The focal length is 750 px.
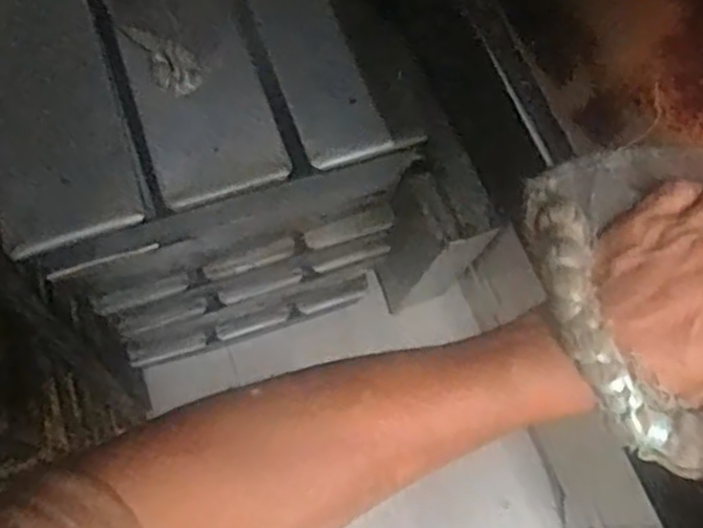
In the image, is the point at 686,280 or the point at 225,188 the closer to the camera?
the point at 686,280

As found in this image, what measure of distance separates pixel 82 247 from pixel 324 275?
0.473 metres

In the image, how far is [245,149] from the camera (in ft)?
2.339

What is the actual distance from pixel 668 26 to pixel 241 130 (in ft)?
1.272

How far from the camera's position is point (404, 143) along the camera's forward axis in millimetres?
746

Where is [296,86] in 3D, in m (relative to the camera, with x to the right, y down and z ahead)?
(-0.057, -0.182, 0.741)

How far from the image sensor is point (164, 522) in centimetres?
29.8

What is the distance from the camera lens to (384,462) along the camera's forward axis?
343 millimetres

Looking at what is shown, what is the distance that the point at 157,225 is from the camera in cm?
72.5

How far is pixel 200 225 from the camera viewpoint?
2.522ft

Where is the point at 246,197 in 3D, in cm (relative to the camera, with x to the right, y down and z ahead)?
(-10.7, -6.9, 74.9)

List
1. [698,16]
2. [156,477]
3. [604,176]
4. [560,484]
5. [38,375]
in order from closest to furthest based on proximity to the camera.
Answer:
[156,477] → [604,176] → [698,16] → [38,375] → [560,484]

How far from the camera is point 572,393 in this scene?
0.371 metres

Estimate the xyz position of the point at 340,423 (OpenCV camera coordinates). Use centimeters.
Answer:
(-0.6, 6.7, 34.0)

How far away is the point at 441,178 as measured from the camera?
1062 millimetres

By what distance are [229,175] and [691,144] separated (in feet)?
1.358

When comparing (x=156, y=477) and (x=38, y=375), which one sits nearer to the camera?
(x=156, y=477)

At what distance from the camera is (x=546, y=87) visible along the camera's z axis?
17.95 inches

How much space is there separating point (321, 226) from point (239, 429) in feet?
2.182

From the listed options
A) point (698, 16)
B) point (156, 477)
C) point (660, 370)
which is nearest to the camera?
point (156, 477)

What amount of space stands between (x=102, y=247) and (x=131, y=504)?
475 millimetres

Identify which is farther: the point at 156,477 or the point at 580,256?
the point at 580,256
